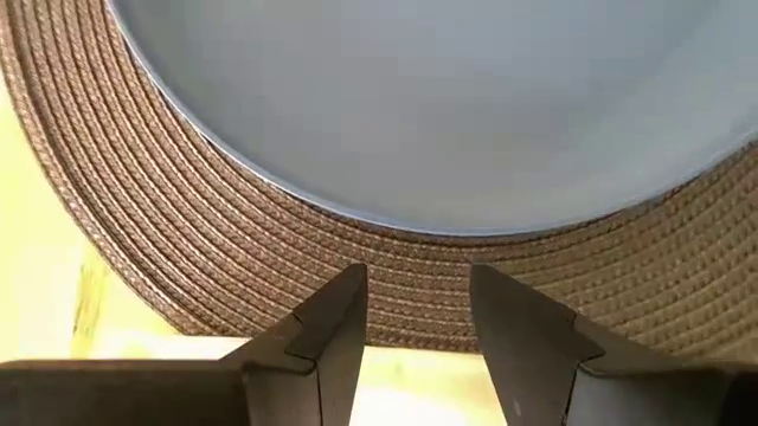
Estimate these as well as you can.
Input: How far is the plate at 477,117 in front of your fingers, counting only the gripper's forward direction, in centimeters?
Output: About 5.2 cm
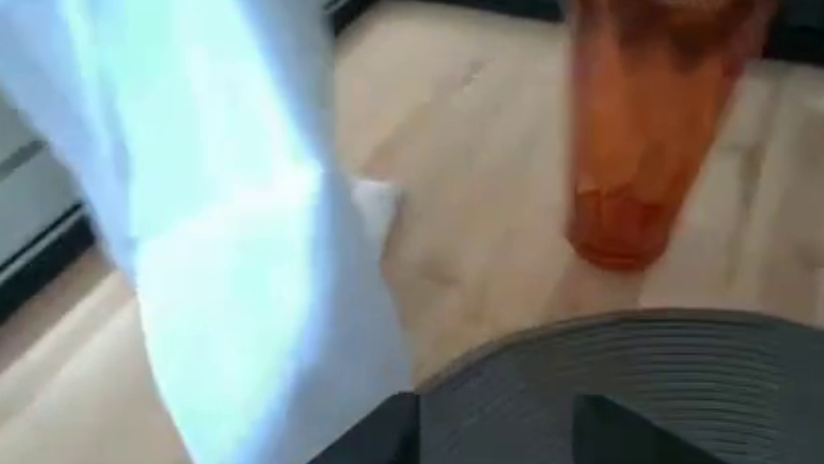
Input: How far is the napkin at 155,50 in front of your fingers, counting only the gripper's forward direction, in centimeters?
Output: About 7.2 cm
